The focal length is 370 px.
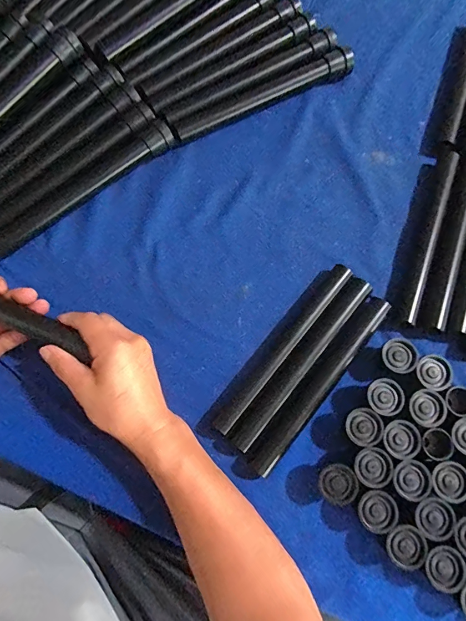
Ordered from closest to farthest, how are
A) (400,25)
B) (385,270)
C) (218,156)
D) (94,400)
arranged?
(94,400) < (385,270) < (218,156) < (400,25)

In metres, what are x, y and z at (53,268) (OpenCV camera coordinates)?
(-0.208, -0.049, 0.430)

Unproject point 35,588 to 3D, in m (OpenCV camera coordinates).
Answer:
(-0.156, 0.220, 0.294)

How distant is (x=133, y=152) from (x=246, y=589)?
18.07 inches

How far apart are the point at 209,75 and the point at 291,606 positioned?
565mm

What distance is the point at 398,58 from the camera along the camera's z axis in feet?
1.646

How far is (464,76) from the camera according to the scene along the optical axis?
1.567 feet

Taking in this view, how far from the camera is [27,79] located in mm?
446

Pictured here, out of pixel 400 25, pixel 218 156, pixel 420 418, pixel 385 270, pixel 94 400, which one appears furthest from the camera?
pixel 400 25

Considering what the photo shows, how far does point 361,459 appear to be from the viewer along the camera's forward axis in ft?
1.148

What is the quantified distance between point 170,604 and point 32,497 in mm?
206

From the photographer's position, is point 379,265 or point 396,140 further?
point 396,140

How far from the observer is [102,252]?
0.434 m

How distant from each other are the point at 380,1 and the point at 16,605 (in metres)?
0.796

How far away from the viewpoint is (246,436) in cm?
37.0

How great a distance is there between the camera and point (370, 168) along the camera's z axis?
46.2cm

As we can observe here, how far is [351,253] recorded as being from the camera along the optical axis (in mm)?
431

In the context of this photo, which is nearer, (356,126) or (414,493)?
(414,493)

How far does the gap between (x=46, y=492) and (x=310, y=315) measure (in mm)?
385

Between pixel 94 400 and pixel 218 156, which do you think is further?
pixel 218 156

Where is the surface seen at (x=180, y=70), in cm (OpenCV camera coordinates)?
(-6.7, -30.8, 47.7)

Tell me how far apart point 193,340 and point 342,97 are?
36.8 cm

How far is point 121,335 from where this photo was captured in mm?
338
